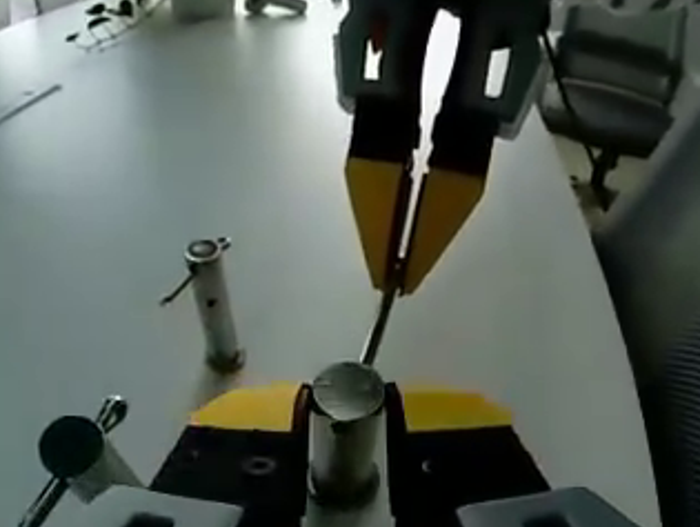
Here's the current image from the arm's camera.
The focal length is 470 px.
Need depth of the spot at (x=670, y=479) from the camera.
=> 184 mm
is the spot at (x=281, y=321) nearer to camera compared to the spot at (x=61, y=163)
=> yes
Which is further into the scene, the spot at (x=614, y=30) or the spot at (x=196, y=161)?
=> the spot at (x=614, y=30)
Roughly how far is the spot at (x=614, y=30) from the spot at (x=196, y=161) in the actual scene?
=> 1738 mm
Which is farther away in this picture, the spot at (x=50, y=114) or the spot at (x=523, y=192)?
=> the spot at (x=50, y=114)
